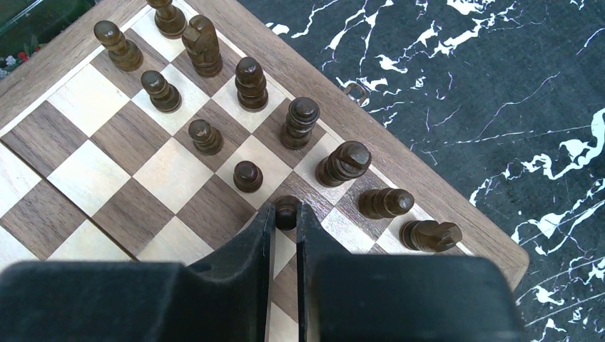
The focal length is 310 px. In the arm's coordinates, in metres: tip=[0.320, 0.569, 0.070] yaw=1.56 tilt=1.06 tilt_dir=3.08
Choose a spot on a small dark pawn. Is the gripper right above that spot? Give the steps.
Small dark pawn: at (287, 207)
Where the gripper would land: (286, 211)
Gap right in the image ≈ 0.001 m
Gap up in the image ≈ 0.002 m
Image right, in the arm's axes = (cos(yaw), sin(yaw)) = (cos(1.56), sin(1.56)) = (0.011, 1.000)
Image up, in the arm's axes = (-sin(yaw), cos(yaw)) = (-1.000, 0.011)
Move = gap right × image right + gap up × image up = 0.001 × (0.011, 1.000) + 0.002 × (-1.000, 0.011) = (-0.002, 0.001) m
Target = tip + move = (0.320, 0.569) + (-0.002, 0.001) = (0.318, 0.570) m
Length of the move = √((-0.002)² + 0.001²) = 0.002 m
Lined up (within 0.02 m)? 0.002 < 0.02, so yes
